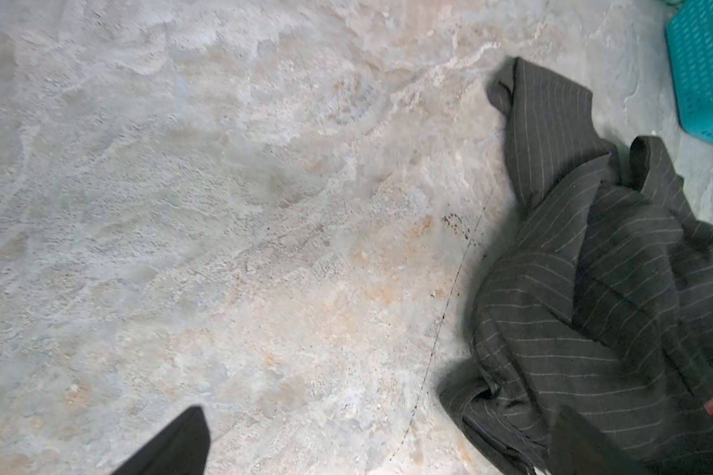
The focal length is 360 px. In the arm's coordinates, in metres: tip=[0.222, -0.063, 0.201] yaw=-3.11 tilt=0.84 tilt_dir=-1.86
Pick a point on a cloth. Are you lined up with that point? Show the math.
Cloth: pixel (615, 311)
Going straight down, the gripper lands at: (290, 371)
Error right in the picture ≈ 0.228 m
Error up in the picture ≈ 0.038 m
Picture right, in the arm's axes = (cos(yaw), sin(yaw)) = (cos(-3.11), sin(-3.11)) = (-1.000, -0.032)
Picture up, in the arm's axes = (-sin(yaw), cos(yaw)) = (0.032, -1.000)
Move = error right · picture right + error up · picture up = 0.228 · (-1.000, -0.032) + 0.038 · (0.032, -1.000) = (-0.227, -0.045) m
Goal = tip + move = (0.222, -0.063) + (-0.227, -0.045) = (-0.005, -0.108) m
Length of the move = √((-0.227)² + (-0.045)²) = 0.231 m
Lined up (within 0.02 m)? 0.231 ≥ 0.02, so no
